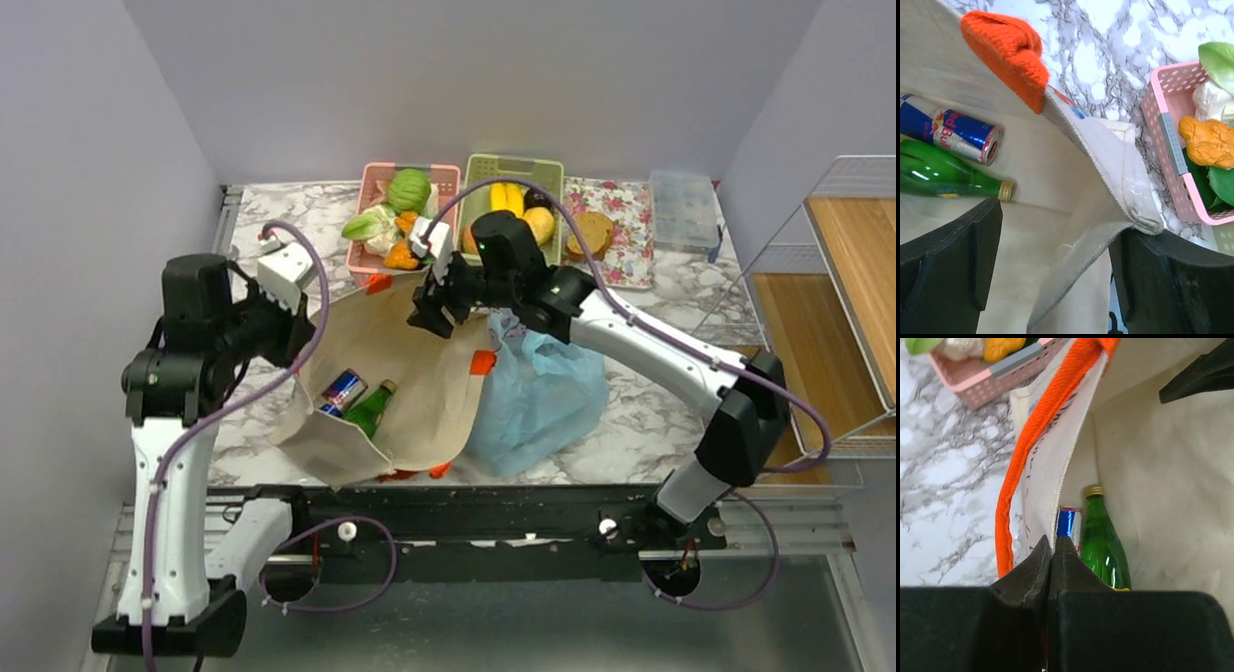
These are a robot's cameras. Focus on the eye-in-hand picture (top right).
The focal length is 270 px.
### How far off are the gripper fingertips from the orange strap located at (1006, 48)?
~3.3 in

